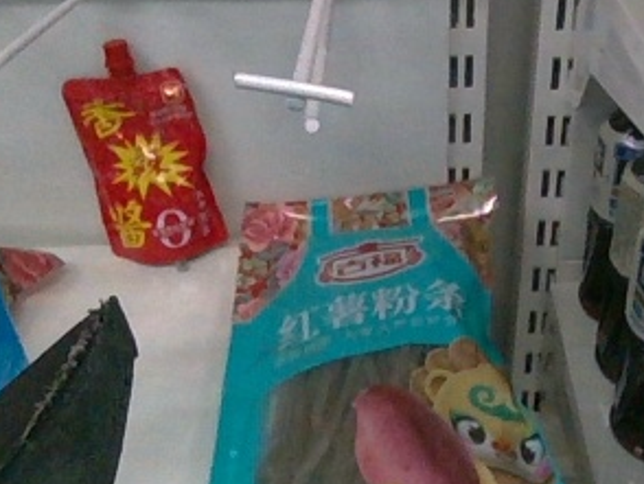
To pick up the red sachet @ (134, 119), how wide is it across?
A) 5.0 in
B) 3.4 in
B
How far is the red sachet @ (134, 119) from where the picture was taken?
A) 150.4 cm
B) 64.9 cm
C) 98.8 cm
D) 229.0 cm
B
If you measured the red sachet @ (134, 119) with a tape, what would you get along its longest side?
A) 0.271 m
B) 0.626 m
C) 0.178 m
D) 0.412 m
C
